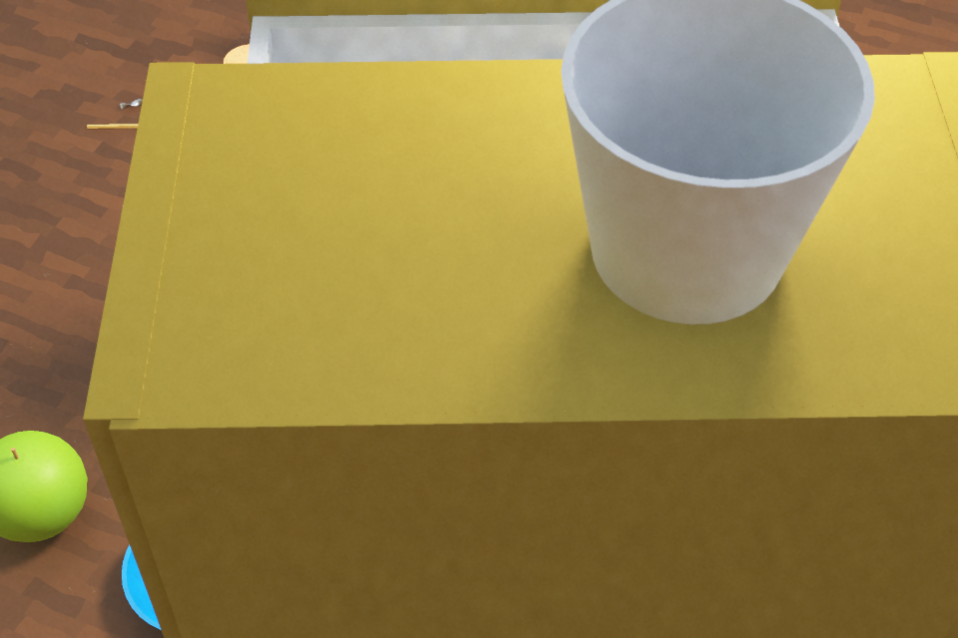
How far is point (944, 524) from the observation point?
0.49 m

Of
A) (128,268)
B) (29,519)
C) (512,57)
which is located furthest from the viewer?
(29,519)

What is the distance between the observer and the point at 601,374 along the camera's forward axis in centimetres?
44.6

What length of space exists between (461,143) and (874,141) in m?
0.15

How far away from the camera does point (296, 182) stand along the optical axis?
1.634ft

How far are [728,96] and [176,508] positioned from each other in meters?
0.23

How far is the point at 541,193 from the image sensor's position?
0.49 meters

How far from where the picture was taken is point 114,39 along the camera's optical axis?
50.63 inches

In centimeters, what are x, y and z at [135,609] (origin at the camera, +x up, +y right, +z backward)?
(-18.3, -21.7, -90.1)

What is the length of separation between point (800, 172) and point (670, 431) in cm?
9.2

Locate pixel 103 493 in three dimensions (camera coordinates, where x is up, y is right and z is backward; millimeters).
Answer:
(-120, -258, -984)

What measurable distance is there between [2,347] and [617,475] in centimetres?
72.6

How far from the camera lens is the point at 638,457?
0.45 m

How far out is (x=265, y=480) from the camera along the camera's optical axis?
0.46 metres

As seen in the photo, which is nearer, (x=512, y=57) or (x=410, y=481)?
(x=410, y=481)

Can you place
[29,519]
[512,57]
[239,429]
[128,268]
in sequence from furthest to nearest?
[29,519] → [512,57] → [128,268] → [239,429]

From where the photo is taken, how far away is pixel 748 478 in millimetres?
461

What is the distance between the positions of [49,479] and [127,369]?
0.51 metres

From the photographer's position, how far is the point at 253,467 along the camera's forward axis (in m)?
0.45

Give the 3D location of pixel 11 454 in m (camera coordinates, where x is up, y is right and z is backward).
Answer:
(-0.087, -0.302, -0.923)

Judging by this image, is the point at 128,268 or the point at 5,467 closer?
the point at 128,268

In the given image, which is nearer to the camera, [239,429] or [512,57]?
[239,429]

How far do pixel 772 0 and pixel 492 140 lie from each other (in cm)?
11.6
